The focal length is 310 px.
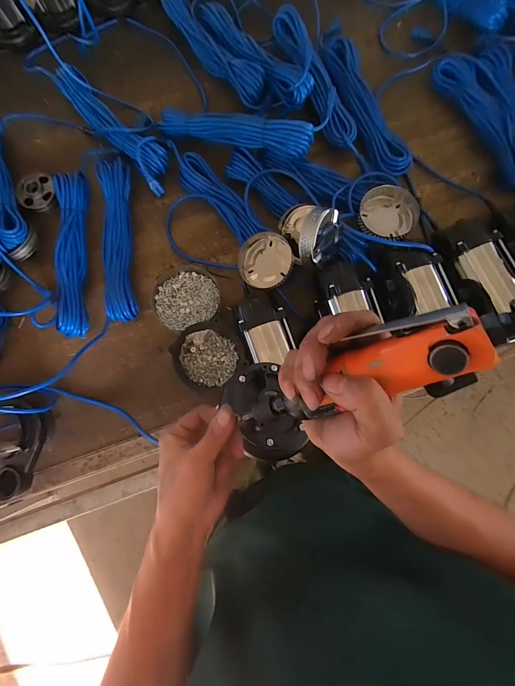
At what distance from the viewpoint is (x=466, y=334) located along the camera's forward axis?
0.555 feet

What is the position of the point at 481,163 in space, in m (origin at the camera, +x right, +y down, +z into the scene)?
(0.489, -0.393, 0.674)

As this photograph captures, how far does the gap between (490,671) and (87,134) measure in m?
1.04

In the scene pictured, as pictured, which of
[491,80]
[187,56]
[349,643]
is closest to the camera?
[349,643]

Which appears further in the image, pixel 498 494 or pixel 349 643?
pixel 498 494

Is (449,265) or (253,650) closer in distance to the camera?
(253,650)

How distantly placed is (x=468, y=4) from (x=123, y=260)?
0.98m

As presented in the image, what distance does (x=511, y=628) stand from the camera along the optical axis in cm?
21.1

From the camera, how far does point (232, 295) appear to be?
641 mm

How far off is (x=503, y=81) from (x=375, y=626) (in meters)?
0.99

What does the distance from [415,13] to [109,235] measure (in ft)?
2.97

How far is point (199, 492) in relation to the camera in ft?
0.93

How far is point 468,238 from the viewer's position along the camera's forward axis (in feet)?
1.84

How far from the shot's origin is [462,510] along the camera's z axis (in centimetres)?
27.3

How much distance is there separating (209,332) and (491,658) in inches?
20.88

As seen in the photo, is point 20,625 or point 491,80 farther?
point 20,625

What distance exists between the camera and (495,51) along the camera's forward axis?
0.67m

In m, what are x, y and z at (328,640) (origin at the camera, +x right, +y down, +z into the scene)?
(0.053, 0.223, 0.231)

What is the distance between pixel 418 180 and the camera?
687 millimetres

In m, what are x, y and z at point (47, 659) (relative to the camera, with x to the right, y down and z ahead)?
(-0.907, 1.371, 1.337)

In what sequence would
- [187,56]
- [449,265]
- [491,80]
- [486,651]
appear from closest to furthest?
[486,651]
[449,265]
[491,80]
[187,56]

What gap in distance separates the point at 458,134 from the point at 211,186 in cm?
56.6

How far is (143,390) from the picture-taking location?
0.64 m
